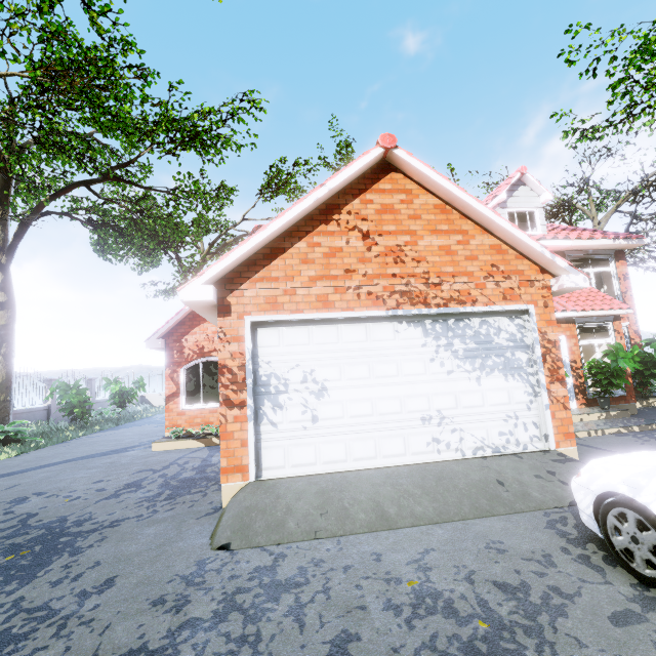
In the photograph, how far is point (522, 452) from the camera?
5.59m

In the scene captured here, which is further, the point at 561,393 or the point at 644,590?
the point at 561,393

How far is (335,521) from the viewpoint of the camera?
161 inches

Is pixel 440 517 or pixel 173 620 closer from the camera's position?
pixel 173 620

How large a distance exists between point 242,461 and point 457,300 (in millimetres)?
4503

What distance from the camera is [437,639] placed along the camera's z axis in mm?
2307

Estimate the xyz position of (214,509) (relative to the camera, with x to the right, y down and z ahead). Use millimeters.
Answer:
(-1683, 2704, 4875)

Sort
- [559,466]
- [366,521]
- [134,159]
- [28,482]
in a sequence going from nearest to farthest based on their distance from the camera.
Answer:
[366,521] → [559,466] → [28,482] → [134,159]

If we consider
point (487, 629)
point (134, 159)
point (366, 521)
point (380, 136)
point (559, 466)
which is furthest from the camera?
point (134, 159)

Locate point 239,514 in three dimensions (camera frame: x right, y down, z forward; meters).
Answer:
(-1.15, 2.41, 4.25)

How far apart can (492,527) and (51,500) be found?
7082 mm

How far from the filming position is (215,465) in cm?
740

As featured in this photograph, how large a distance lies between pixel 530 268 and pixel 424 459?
401cm

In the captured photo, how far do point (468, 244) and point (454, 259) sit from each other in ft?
1.40

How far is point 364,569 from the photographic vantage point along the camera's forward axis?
317 centimetres

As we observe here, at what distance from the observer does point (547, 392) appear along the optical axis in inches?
229

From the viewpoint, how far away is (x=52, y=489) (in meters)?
6.43

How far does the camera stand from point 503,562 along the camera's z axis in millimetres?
3141

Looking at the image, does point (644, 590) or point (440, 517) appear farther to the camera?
point (440, 517)

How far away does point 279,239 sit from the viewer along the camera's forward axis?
5617mm

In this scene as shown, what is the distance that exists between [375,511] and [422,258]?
13.5ft

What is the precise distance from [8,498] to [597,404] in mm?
14798

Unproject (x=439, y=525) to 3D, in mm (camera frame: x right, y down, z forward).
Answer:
(1340, 2378, 3953)
